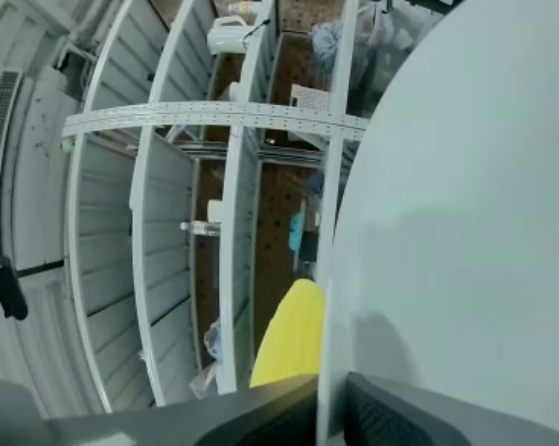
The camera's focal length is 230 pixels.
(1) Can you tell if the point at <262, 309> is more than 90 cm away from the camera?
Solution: Yes.
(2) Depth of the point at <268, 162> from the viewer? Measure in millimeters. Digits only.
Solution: 1493
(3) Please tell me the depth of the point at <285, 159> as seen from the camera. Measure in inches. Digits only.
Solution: 58.3
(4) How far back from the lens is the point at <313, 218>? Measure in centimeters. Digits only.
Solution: 109.6
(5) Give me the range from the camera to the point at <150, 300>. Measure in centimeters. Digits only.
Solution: 107.4
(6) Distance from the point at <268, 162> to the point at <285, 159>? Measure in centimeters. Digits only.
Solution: 10.6
